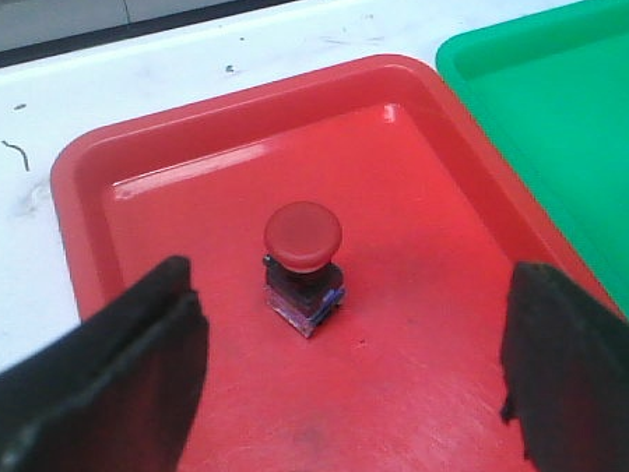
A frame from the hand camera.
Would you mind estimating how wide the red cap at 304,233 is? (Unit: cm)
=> 3.7
